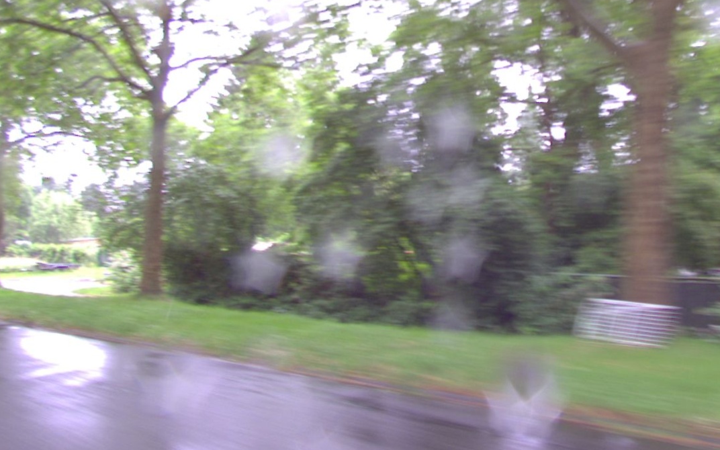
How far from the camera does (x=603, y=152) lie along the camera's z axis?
1948cm

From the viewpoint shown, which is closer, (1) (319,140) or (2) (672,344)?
(2) (672,344)

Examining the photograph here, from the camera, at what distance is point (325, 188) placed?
21.9 m

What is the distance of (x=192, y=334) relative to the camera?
34.7 feet

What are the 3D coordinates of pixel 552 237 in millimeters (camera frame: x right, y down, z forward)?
(5170, 323, 17527)

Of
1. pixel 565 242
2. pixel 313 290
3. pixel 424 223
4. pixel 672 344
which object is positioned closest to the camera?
pixel 672 344

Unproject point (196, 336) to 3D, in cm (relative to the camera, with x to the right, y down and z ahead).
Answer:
(-242, 164, 1055)

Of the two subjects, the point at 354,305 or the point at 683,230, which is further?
the point at 354,305

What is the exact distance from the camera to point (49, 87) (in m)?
24.2

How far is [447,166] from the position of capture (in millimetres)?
20182

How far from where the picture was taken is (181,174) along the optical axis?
2708 cm

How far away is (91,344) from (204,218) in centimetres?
1430

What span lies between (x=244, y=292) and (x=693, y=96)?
20736 mm

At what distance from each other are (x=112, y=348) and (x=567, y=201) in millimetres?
12474

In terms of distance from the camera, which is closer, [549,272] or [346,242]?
[549,272]

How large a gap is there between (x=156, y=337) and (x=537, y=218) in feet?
32.2

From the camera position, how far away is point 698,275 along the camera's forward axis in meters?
31.4

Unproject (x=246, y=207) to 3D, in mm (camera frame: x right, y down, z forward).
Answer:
(-4151, -622, 26062)

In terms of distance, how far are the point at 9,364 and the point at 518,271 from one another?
37.7ft

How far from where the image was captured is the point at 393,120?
21.2m

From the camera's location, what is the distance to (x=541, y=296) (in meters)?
16.7

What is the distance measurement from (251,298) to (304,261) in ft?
9.71

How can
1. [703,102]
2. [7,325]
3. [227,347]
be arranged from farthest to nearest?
[703,102] → [7,325] → [227,347]
